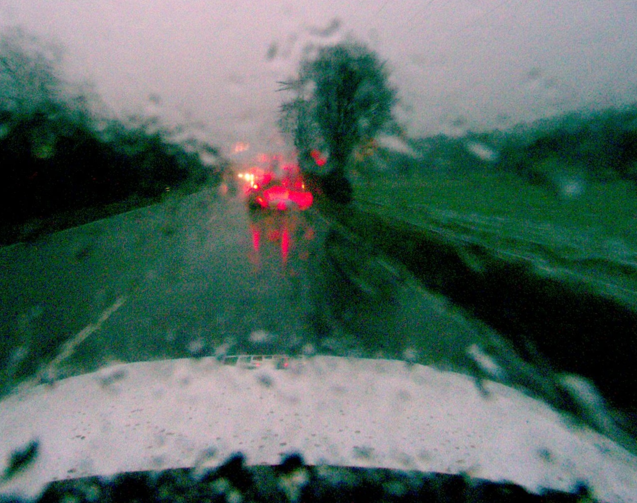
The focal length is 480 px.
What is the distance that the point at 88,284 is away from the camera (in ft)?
21.6

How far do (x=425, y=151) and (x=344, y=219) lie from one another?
3290 mm

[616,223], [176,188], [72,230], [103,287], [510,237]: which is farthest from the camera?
[176,188]

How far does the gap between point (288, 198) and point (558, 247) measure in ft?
34.8

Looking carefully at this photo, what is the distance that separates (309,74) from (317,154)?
1787cm

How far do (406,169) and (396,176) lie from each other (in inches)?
15.1

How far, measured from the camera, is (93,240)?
1096 cm

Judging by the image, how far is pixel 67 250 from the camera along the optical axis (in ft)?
31.0

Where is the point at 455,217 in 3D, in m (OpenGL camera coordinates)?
(9.16, 2.53, -34.49)

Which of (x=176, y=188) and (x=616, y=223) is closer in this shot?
(x=616, y=223)

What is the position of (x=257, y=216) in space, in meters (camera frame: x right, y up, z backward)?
(-2.35, 1.35, -18.03)

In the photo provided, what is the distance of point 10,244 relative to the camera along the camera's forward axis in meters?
10.3

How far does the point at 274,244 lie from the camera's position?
18585 millimetres

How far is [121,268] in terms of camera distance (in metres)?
7.75

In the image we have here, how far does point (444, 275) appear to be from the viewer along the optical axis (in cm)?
749

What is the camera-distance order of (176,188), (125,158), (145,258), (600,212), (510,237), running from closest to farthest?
(145,258)
(510,237)
(176,188)
(600,212)
(125,158)

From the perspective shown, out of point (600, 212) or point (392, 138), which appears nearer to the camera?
point (392, 138)

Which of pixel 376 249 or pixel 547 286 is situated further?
pixel 376 249

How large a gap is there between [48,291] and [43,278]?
2.39ft

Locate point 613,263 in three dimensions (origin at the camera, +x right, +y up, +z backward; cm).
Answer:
(866, -21, -1586)

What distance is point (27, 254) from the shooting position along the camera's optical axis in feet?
29.6

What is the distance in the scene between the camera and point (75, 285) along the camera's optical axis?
21.5 feet

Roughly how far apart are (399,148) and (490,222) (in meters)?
17.0
